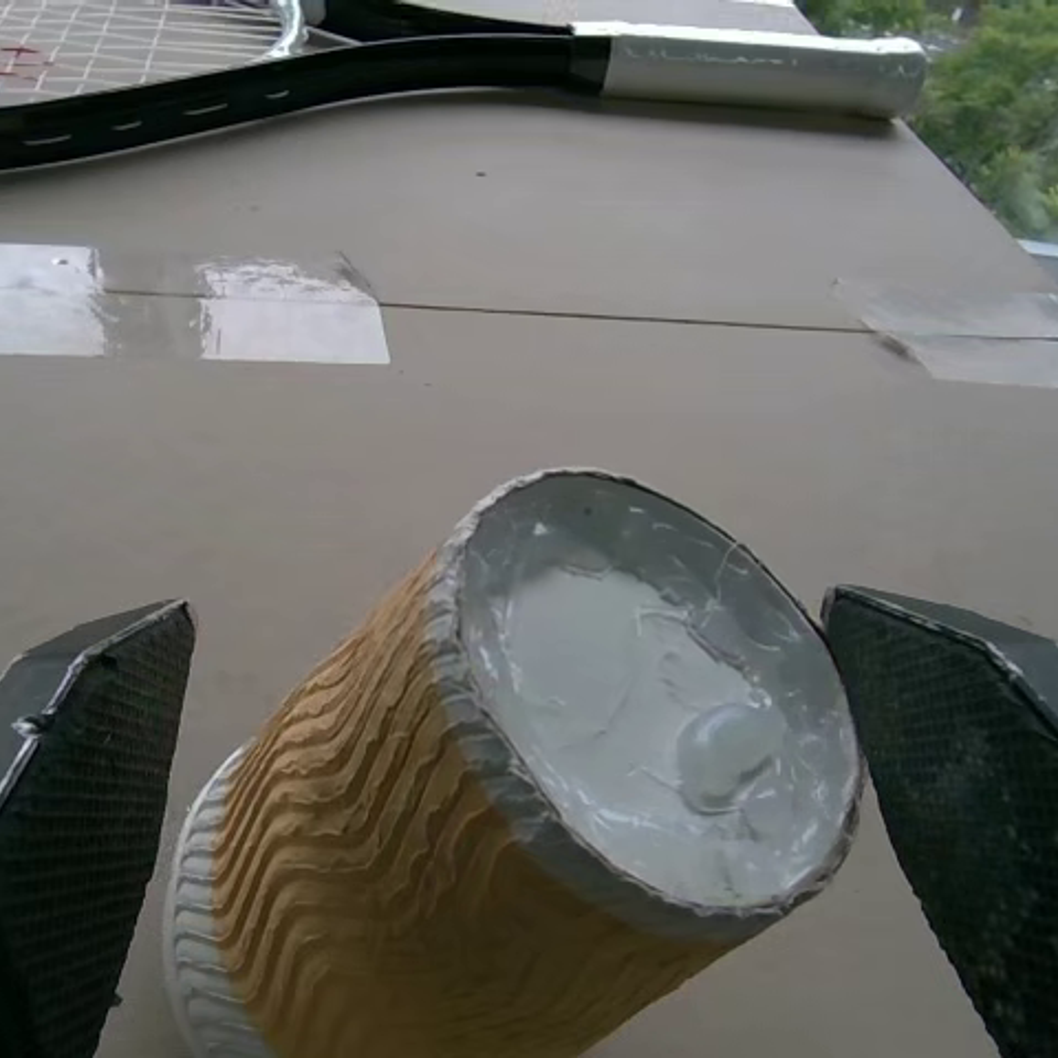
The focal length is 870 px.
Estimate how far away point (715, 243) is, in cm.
32.7
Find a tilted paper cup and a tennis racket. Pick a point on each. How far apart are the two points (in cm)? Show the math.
Tilted paper cup: pixel (547, 818), depth ≈ 7.2 cm
Tennis racket: pixel (395, 67), depth ≈ 34.9 cm
Gap across the image ≈ 21.3 cm
Depth gap = 34.9 − 7.2 = 27.7 cm
Straight-line distance = √(gap across the image² + depth gap²) = √(21.3² + 27.7²) = 34.9 cm
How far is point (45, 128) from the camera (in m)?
0.285
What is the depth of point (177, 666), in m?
0.096
